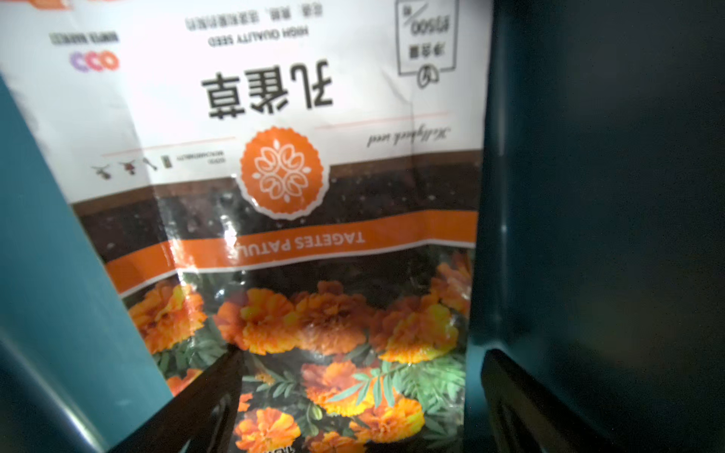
pixel (122, 337) distance to camera = 9.3 centimeters.
depth of the bag @ (282, 234) = 7.8 centimeters.
pixel (144, 148) depth value = 6.8 centimeters.
